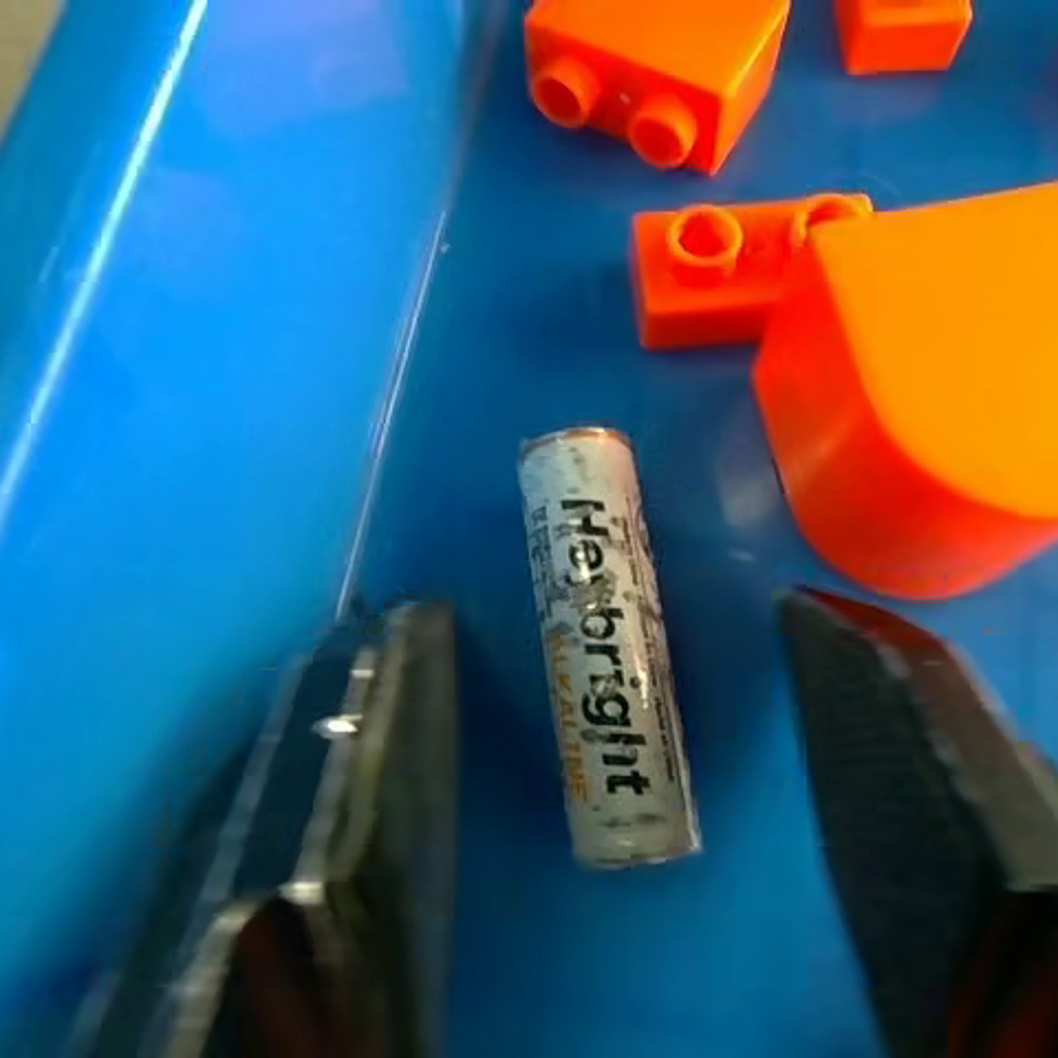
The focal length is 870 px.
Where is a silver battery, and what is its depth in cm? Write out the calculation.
Position in the image: (607, 644)
Endpoints: (567, 430), (639, 865)
Apparent size = √((639 - 567)² + (865 - 430)²) = 441 px
Real size ≈ 4.6 cm
Depth = focal length · real size / apparent size = 870 · 4.6 / 441 = 9.1 cm
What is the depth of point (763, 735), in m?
0.098
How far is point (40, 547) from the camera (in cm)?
5.9
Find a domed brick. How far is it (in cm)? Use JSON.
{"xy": [981, 378], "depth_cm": 7.8}
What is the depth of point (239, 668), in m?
0.077
